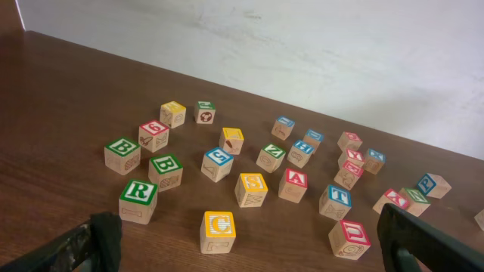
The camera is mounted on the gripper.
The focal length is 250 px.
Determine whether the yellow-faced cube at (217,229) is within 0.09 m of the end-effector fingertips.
No.
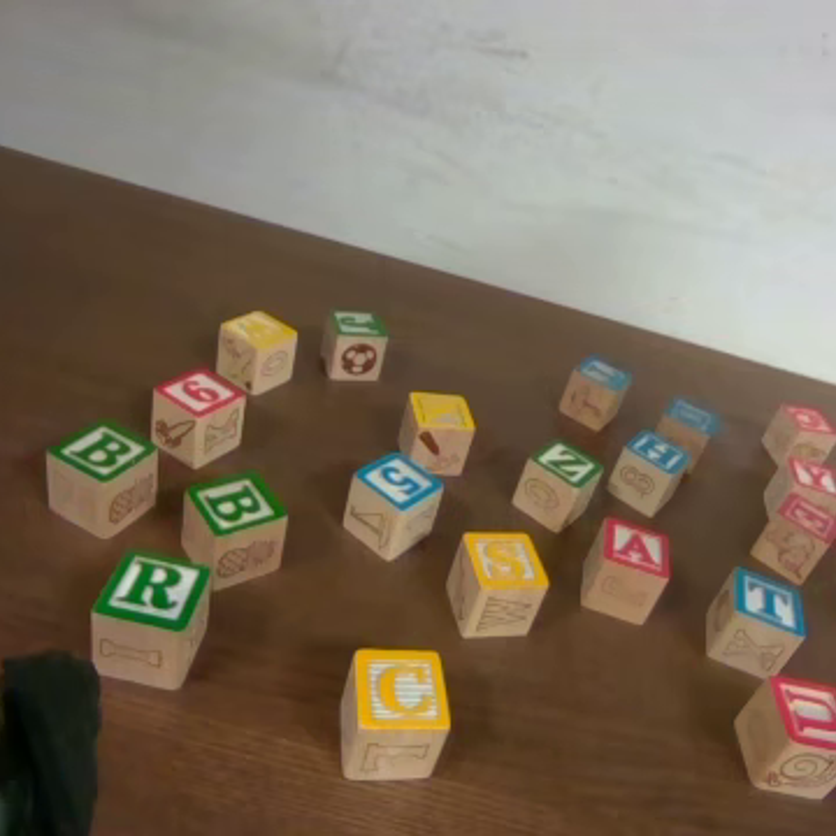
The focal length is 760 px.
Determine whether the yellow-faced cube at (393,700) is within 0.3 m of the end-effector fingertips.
Yes.
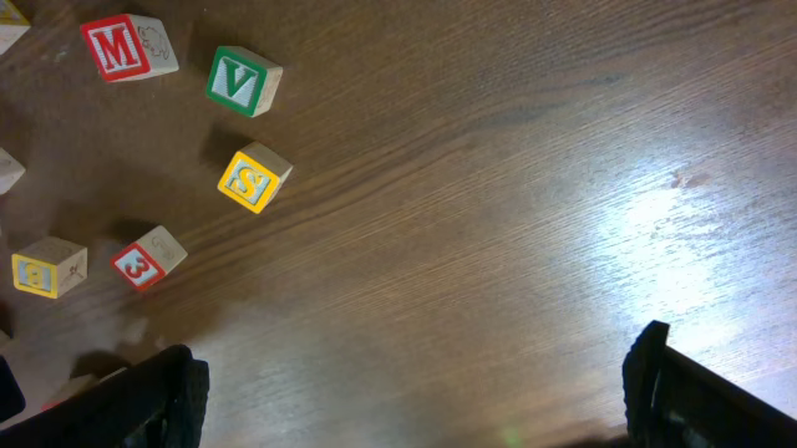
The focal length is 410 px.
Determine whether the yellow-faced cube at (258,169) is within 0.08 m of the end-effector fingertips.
No.
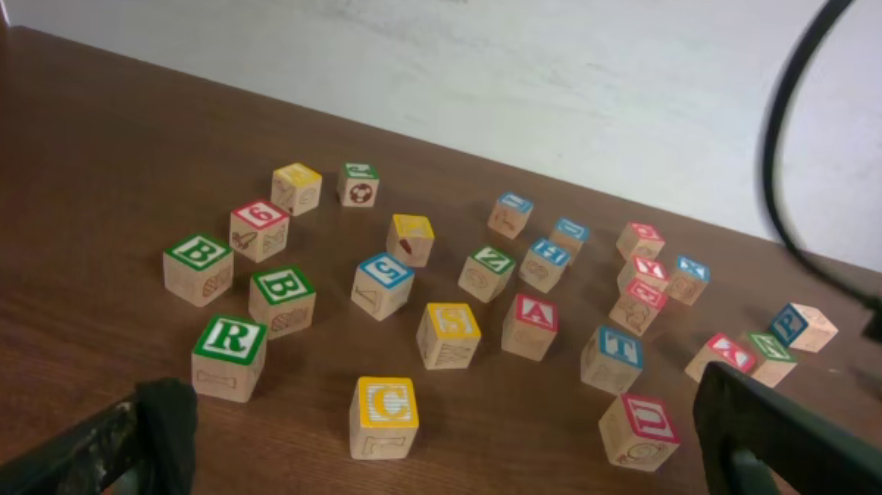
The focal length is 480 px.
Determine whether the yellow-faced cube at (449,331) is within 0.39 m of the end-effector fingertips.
Yes.
